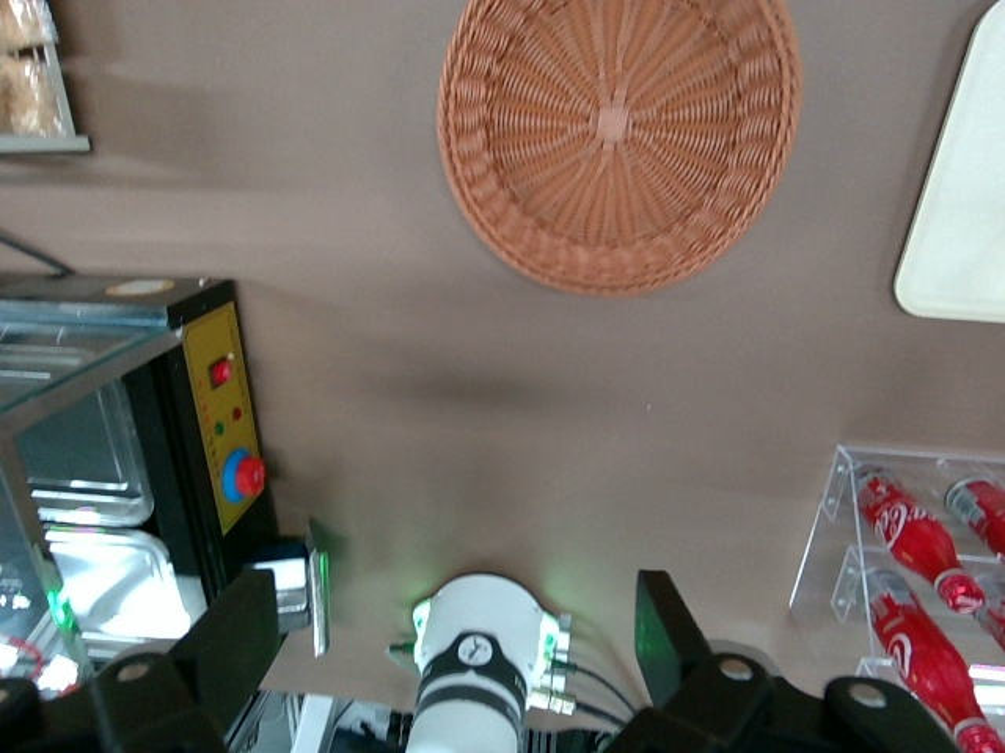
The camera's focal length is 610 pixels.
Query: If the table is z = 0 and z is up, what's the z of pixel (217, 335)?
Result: 5.5 cm
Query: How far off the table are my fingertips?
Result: 47.5 cm
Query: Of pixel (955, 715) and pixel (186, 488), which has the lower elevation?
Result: pixel (186, 488)
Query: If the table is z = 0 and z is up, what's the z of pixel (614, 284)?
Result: 4.9 cm
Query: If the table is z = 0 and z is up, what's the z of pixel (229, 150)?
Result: 0.0 cm
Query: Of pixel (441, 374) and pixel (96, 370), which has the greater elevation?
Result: pixel (96, 370)
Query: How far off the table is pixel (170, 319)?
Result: 11.9 cm
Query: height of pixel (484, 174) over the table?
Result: 2.3 cm
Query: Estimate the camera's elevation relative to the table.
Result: 60.2 cm
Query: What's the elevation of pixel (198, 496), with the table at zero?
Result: 12.7 cm
